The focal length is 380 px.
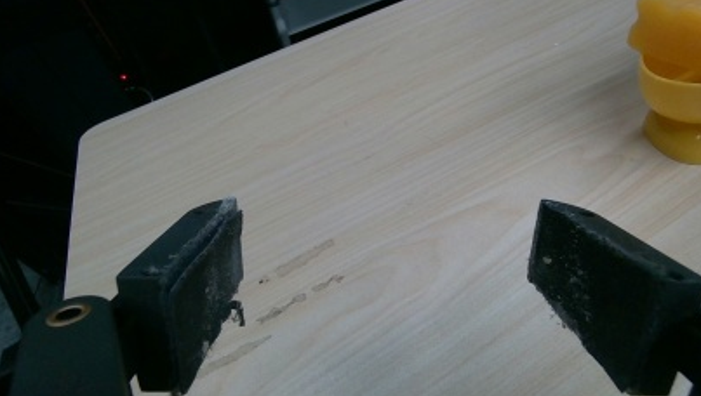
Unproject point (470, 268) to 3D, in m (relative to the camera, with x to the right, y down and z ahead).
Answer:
(0.068, 0.040, 0.214)

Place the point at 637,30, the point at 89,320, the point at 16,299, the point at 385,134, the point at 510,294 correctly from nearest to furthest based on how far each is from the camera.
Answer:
the point at 89,320, the point at 510,294, the point at 637,30, the point at 385,134, the point at 16,299

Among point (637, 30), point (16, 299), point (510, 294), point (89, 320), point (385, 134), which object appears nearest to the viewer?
point (89, 320)

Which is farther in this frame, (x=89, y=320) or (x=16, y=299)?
(x=16, y=299)

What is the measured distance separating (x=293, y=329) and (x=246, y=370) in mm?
32

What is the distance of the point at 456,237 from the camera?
0.23 meters

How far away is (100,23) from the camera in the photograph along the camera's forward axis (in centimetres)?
109.4

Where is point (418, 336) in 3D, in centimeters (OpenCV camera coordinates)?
(3.5, 7.2, 19.5)

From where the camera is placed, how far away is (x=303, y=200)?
0.922 ft

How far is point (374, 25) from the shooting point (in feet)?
1.53

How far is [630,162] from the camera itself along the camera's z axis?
9.46 inches

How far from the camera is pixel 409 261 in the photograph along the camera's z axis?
22.7 centimetres

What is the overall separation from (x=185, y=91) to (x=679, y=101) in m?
0.46

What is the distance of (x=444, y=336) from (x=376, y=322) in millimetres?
36

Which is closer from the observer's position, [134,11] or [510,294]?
[510,294]

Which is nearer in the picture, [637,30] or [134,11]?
[637,30]

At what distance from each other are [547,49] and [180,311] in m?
0.39

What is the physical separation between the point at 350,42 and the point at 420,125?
0.19m

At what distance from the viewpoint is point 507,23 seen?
0.40 m

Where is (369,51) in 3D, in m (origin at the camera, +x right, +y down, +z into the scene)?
(0.021, -0.164, 0.420)

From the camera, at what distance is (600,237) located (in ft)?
0.25

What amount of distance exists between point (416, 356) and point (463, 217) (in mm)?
92

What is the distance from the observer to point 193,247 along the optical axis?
75 mm
